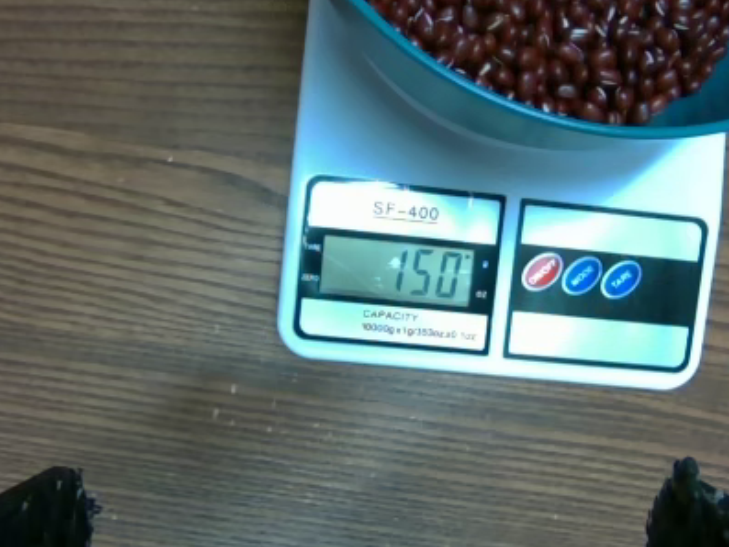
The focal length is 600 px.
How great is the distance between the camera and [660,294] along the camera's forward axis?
20.8 centimetres

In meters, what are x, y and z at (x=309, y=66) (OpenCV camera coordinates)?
(-0.019, -0.070, 0.206)

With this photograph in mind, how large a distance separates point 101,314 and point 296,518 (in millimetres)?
102

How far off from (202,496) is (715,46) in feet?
0.74

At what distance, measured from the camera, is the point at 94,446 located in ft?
0.70

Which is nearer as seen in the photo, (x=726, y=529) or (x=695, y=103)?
(x=726, y=529)

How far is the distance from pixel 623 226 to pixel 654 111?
45 mm

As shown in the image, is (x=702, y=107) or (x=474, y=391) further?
(x=474, y=391)

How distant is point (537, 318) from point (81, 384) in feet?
0.54

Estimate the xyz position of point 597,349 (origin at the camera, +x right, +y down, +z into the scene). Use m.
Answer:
(0.083, 0.027, 0.209)

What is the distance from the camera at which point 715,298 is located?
22.8 cm

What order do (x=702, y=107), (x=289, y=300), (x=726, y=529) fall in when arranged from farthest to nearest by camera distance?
(x=289, y=300) → (x=702, y=107) → (x=726, y=529)

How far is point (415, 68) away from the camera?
0.13m

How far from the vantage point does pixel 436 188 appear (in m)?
0.20

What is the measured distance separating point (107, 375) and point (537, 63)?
0.583 feet

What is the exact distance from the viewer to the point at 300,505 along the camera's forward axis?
0.21 metres

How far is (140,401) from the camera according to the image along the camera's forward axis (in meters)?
0.22

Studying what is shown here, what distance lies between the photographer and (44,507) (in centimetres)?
8.5

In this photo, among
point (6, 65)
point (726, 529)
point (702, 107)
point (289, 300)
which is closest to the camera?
point (726, 529)

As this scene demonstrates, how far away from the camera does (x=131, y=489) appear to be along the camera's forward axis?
0.21m

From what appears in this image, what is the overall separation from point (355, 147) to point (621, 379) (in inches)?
4.90

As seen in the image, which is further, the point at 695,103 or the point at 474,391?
the point at 474,391

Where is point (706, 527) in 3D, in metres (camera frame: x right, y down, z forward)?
(0.049, 0.036, 0.082)
